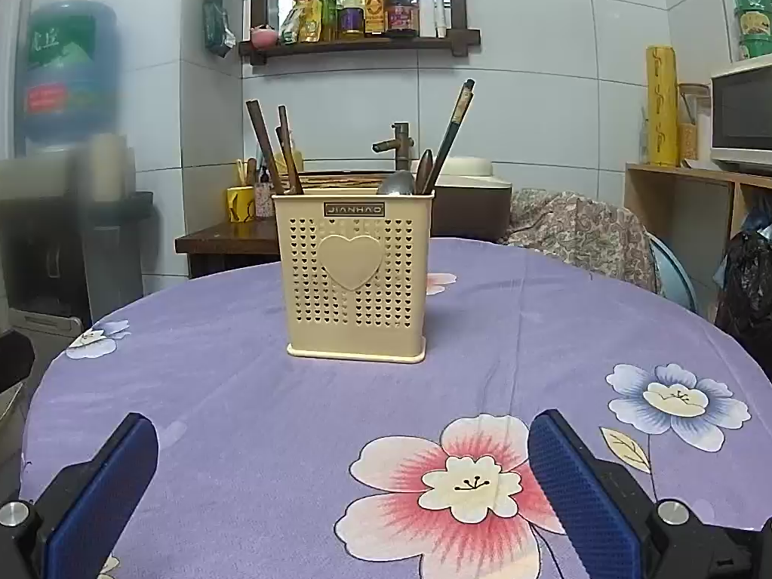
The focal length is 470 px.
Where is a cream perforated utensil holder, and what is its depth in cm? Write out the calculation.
Position in the image: (355, 285)
Endpoints: (281, 271), (425, 278)
Size in pixels = √((425 − 281)² + (278 − 271)²) = 144 px
Actual size ≈ 13.0 cm
Distance = focal length × actual size / size in pixels = 470 × 13.0 / 144 = 42.4 cm
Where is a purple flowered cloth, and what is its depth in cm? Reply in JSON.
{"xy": [266, 401], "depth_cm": 36.1}
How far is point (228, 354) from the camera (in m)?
0.44
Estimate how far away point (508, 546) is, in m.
0.20
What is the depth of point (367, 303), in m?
0.42
